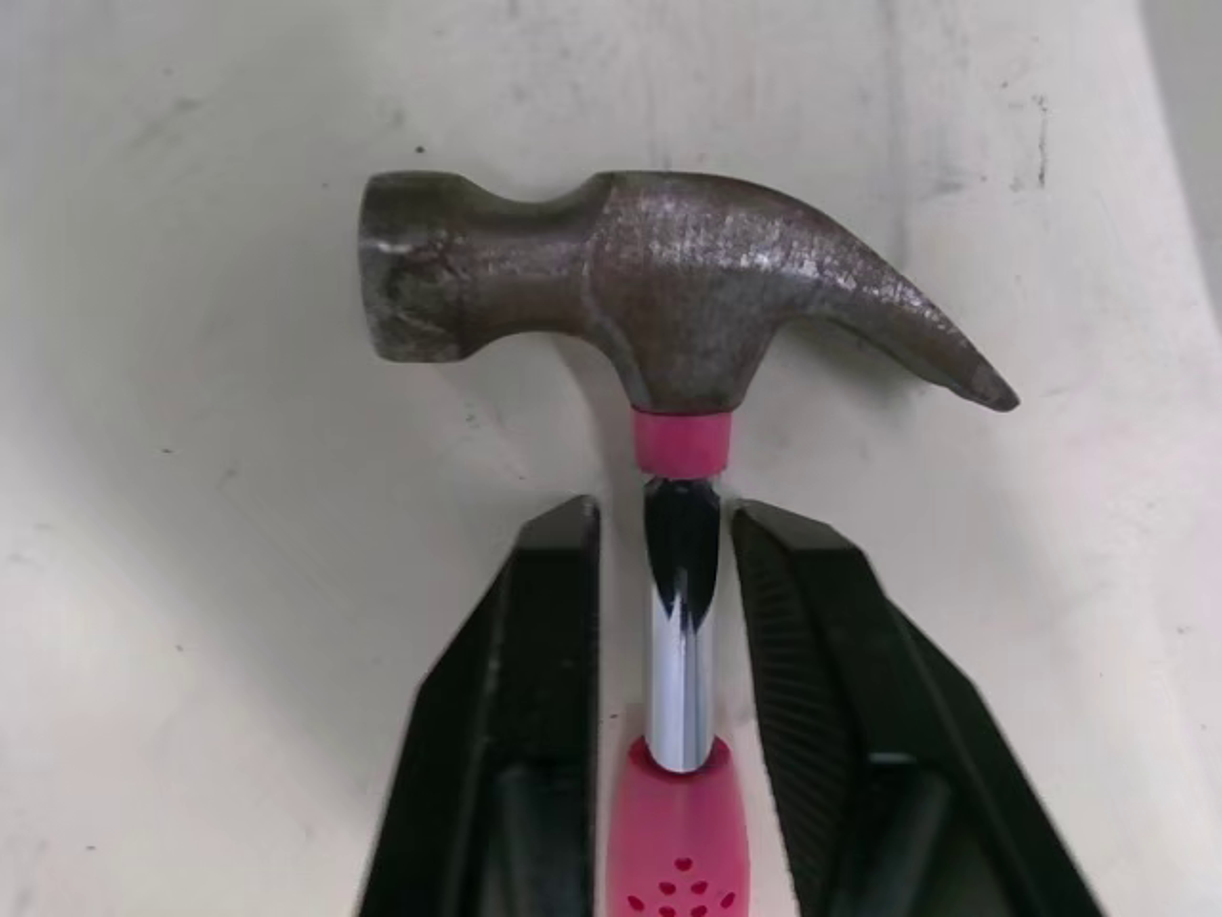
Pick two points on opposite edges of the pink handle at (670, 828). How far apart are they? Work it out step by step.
Real size ≈ 2.0 cm
Edges: (611, 828), (745, 828)
Apparent size = 745 - 611 = 134 px
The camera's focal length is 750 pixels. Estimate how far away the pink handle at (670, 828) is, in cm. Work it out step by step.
Distance from the camera = focal length · real size / apparent size = 750 · 2.0 / 134 = 11.2 cm
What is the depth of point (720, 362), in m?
0.080
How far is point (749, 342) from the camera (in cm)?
8.0
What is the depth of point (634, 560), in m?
0.105
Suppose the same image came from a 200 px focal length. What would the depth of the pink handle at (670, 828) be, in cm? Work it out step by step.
Distance from the camera = focal length · real size / apparent size = 200 · 2.0 / 134 = 3.0 cm
